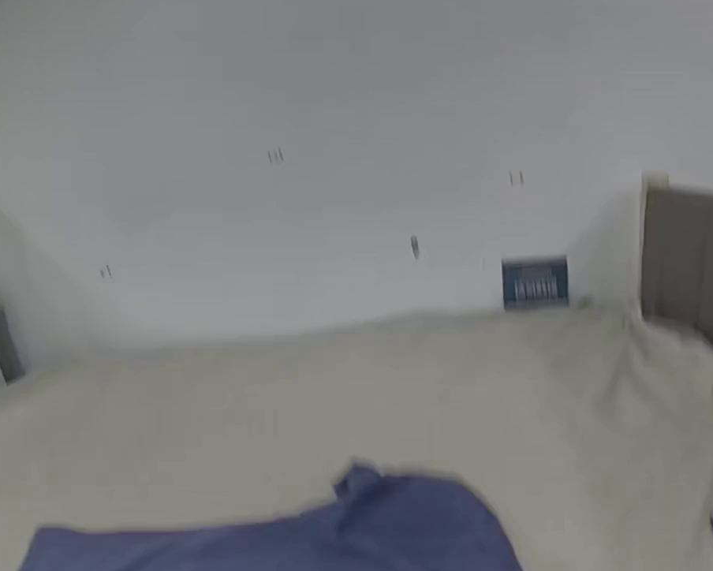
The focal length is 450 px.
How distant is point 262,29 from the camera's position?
110.0 centimetres

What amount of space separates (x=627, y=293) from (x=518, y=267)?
0.32 meters

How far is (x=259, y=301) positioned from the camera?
1273mm

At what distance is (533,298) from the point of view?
1.14 m

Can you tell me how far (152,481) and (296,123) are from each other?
0.90 m

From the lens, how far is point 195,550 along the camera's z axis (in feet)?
1.47

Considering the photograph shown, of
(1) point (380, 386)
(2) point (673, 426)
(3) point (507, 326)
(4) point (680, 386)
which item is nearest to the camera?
(2) point (673, 426)

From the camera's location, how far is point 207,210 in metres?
1.24

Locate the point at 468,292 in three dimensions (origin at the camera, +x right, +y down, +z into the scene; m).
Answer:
(0.294, 0.017, 1.168)

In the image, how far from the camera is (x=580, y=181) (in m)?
1.05

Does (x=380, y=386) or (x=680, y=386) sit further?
(x=380, y=386)

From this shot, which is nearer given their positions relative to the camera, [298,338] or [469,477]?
[469,477]

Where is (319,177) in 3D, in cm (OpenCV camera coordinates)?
(-10.2, -28.2, 116.9)

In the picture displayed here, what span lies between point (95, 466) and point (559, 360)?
2.770ft

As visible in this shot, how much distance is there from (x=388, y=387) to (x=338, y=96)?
757mm

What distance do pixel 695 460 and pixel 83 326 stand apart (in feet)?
5.59

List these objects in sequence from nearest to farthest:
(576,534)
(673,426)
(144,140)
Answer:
1. (576,534)
2. (673,426)
3. (144,140)

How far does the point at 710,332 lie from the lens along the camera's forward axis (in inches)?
24.10

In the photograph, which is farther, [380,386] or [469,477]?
[380,386]

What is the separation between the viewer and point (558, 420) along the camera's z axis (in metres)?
0.55

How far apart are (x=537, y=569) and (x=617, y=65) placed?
116.9 centimetres

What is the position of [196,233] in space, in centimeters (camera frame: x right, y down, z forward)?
(-45.9, -16.1, 126.2)

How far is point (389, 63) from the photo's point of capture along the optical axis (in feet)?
3.52
